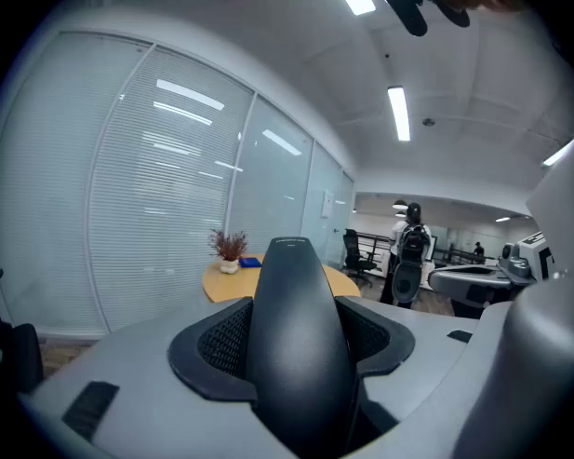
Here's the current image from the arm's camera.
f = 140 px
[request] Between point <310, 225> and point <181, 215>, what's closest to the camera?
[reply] Point <181, 215>.
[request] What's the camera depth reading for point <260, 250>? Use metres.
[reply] Roughly 1.47 m.
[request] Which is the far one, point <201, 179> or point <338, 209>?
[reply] Point <338, 209>.
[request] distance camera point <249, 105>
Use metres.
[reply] Roughly 1.05 m.
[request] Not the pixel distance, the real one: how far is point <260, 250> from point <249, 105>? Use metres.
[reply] Roughly 1.46 m.
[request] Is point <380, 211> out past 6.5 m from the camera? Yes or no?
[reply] No.
